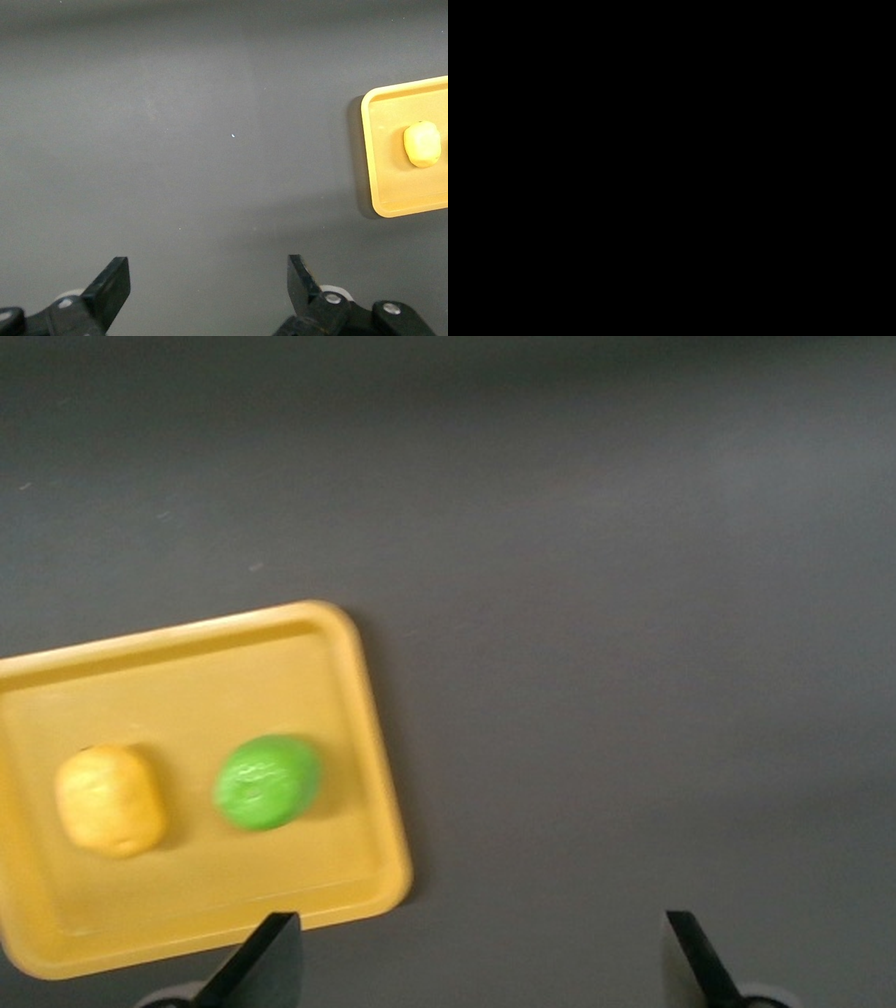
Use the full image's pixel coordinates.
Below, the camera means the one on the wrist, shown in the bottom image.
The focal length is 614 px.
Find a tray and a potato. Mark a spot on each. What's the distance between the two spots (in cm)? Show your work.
Tray: at (208, 908), depth ≈ 52.6 cm
Potato: at (109, 798), depth ≈ 46.7 cm
Gap across the image ≈ 11.2 cm
Depth gap = 52.6 − 46.7 = 5.9 cm
Distance = √(gap across the image² + depth gap²) = √(11.2² + 5.9²) = 12.7 cm
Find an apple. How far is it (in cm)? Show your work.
Pixel: (266, 783)
Edges: (267, 737), (267, 830)
Span in the image = 830 − 737 = 93 px
True span ≈ 7.2 cm
Depth = focal length × true span ÷ span in the image = 614 × 7.2 ÷ 93 = 47.5 cm
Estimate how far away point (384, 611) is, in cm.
50.3
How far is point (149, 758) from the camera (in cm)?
50.5
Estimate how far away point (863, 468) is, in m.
0.515
